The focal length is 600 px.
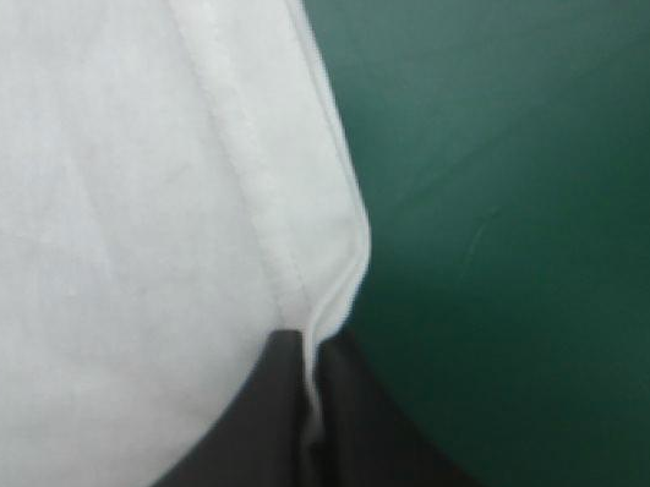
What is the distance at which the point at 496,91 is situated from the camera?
117 mm

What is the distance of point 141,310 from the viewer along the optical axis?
0.418 feet

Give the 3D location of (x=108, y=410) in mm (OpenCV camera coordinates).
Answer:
(-46, 35, 129)

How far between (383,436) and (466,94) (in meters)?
0.068

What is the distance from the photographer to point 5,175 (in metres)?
0.123

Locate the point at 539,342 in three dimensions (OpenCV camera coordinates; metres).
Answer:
(0.044, 0.020, 0.127)

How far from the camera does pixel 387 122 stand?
0.118 m

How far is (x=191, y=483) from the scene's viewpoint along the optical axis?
0.227 feet

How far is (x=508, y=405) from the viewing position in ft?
0.427

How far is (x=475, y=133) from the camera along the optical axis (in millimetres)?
118

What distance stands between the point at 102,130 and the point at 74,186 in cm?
1.3

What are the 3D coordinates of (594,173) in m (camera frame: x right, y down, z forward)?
(0.053, -0.014, 0.121)

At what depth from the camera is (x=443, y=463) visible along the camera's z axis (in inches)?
2.97

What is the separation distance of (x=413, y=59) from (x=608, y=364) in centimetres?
7.5

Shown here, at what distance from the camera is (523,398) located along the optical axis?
0.426 feet

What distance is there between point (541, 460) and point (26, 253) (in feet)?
0.383

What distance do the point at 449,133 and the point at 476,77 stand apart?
0.012m

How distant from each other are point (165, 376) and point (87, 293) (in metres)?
0.024
